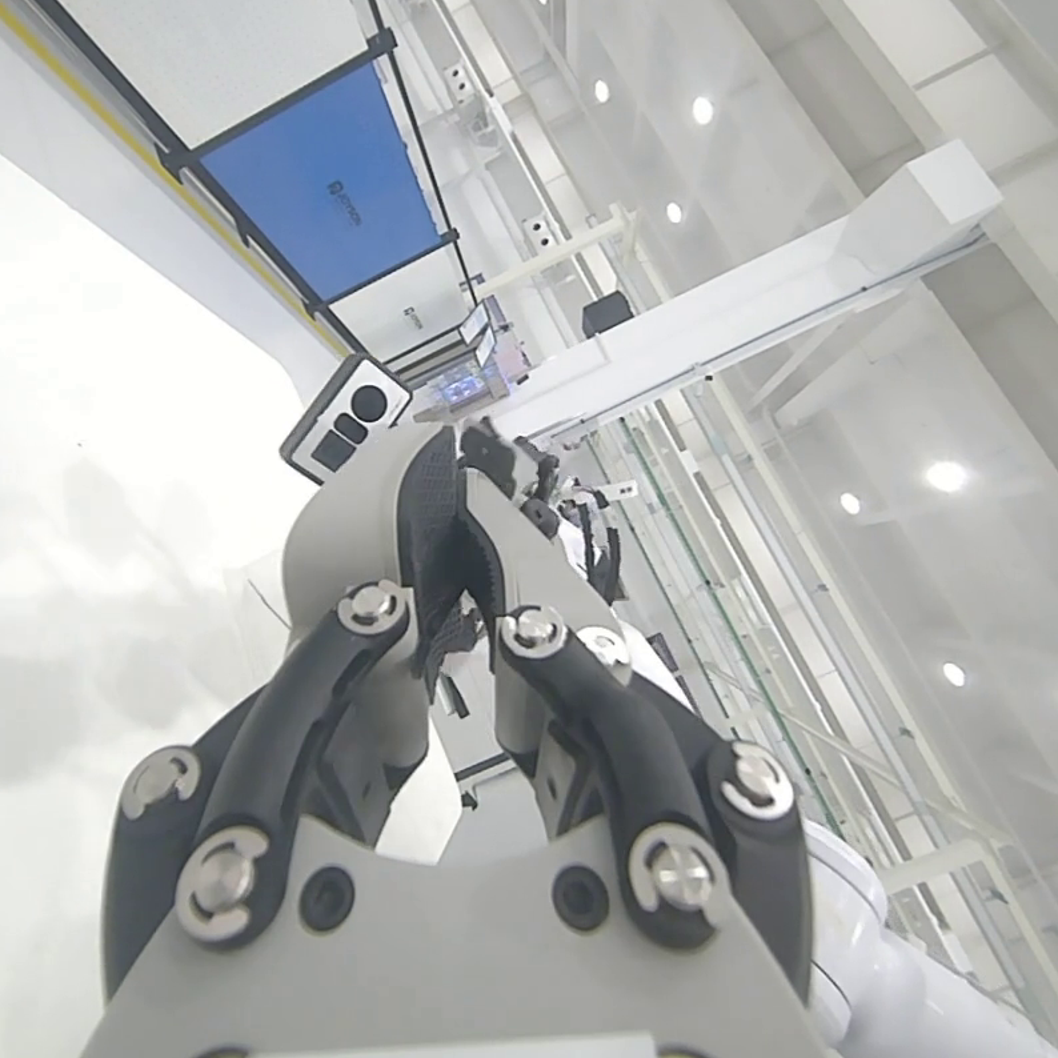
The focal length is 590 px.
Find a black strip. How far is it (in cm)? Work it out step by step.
Pixel: (384, 43)
Edges: (204, 155), (394, 36)
Size in pixels = sqrt((394 - 204)**2 + (155 - 36)**2) = 224 px
Actual size ~ 89.9 cm
Depth = focal length * actual size / size in pixels = 590 * 89.9 / 224 = 236.8 cm
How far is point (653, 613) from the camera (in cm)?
537.9
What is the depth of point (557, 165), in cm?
563.6
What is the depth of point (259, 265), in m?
2.956
